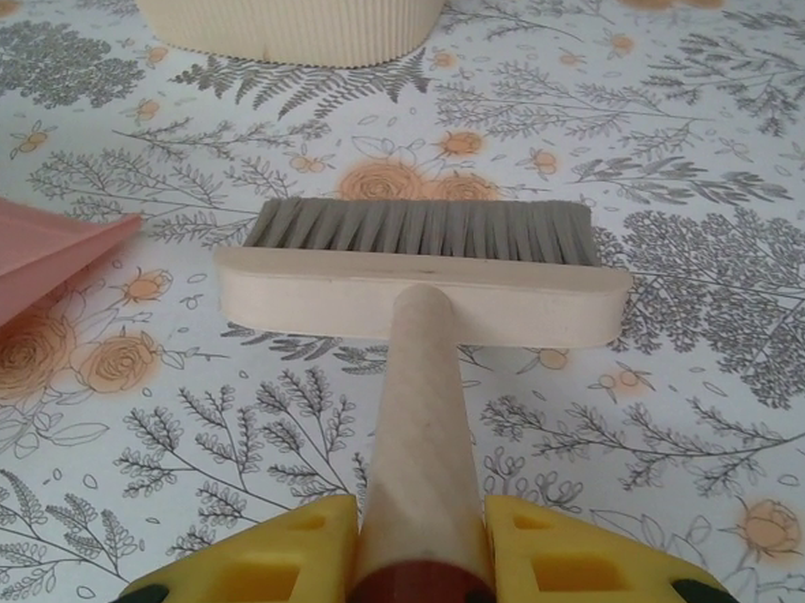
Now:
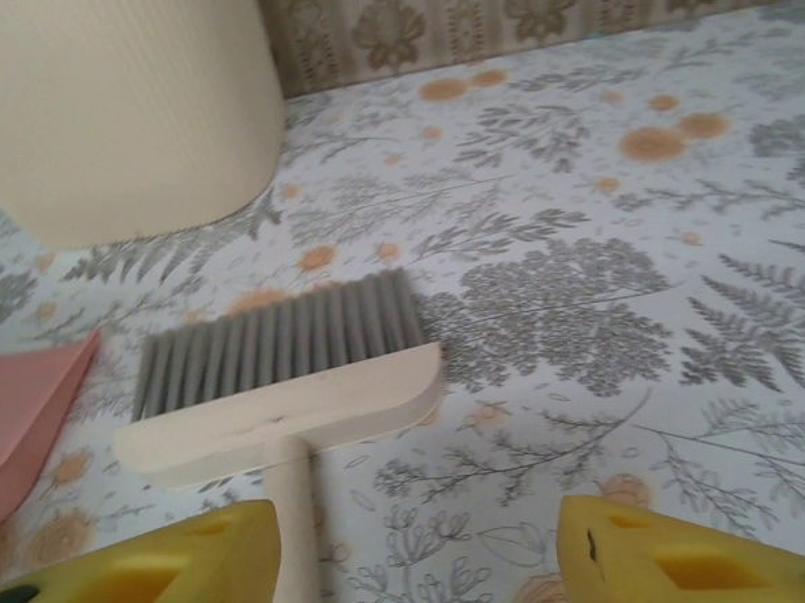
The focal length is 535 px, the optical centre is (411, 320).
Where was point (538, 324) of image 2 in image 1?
[706, 298]
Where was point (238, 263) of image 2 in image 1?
[370, 122]
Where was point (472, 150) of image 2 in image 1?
[666, 77]
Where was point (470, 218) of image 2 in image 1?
[648, 154]
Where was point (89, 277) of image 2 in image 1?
[201, 86]
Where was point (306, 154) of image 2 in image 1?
[470, 24]
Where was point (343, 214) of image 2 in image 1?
[500, 104]
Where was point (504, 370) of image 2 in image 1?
[656, 337]
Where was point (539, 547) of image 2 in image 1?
[659, 549]
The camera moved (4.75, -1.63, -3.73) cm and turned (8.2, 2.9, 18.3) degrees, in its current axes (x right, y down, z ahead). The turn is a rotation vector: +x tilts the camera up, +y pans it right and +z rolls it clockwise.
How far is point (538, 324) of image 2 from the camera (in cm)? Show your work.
Same point in image 1: (706, 298)
Lens distortion: small
With the camera's turn undone = (706, 298) rotated by (-8.2, -2.9, -18.3) degrees = (661, 288)
Shift in x = 661 - 538 = 123 px
Pixels from centre = 661 - 411 = 250 px
Depth = (focal length * move right - pixels from centre * move ahead) / shift = (535 * 4.75 - 250 * (-3.73)) / 123 = (2541.25 - (-932.5)) / 123 = 3473.75 / 123 = 28.2 cm
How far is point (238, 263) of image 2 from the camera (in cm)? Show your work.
Same point in image 1: (370, 122)
Lens distortion: small
With the camera's turn undone = (370, 122) rotated by (-8.2, -2.9, -18.3) degrees = (299, 229)
Shift in x = 299 - 238 = 61 px
Pixels from centre = 299 - 411 = -112 px
Depth = (focal length * move right - pixels from centre * move ahead) / shift = (535 * 4.75 - (-112) * (-3.73)) / 61 = (2541.25 - 417.76) / 61 = 2123.49 / 61 = 34.8 cm
